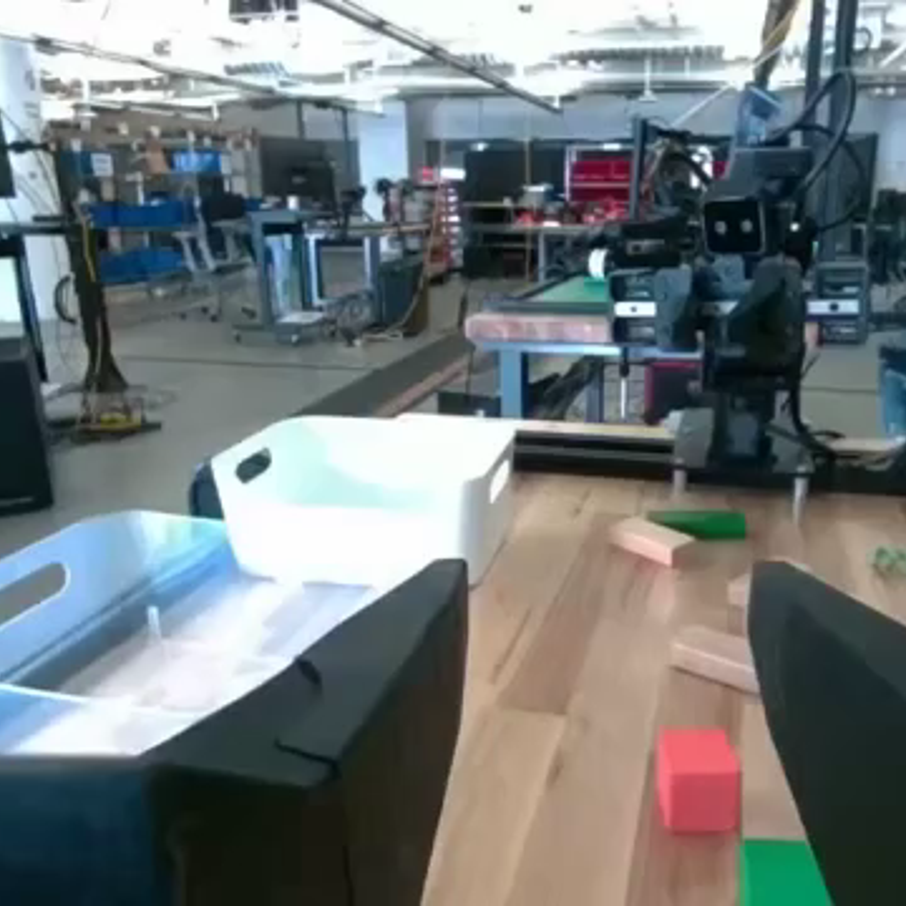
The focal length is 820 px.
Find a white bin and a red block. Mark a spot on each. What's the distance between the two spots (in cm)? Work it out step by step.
White bin: at (406, 481), depth ≈ 69.3 cm
Red block: at (698, 763), depth ≈ 34.3 cm
Gap in the image plane ≈ 21.4 cm
Depth gap = 69.3 − 34.3 = 35.0 cm
Straight-line distance = √(gap in the image plane² + depth gap²) = √(21.4² + 35.0²) = 41.0 cm
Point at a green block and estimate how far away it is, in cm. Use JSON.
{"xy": [771, 866], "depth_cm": 29.5}
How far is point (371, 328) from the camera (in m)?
4.623
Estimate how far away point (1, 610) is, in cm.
42.2
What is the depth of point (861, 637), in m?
0.082
